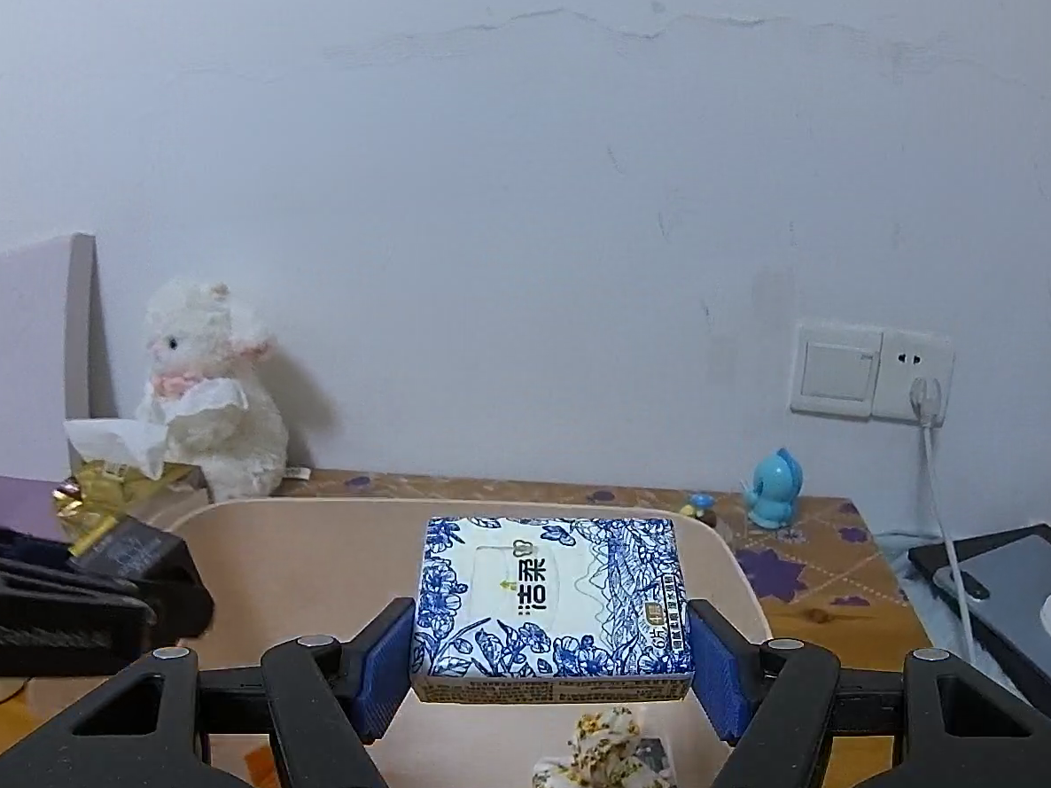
Query: What is the distance between the camera and the blue-and-white tissue pack? (Unit: cm) Digits only.
Result: 13.1
Query: What is the distance between the camera and the beige storage bin? (Unit: cm) Digits only.
Result: 36.4
Query: I'm about to grab the blue-and-white tissue pack. How wide is it? (Unit: cm) Digits only.
Result: 5.5
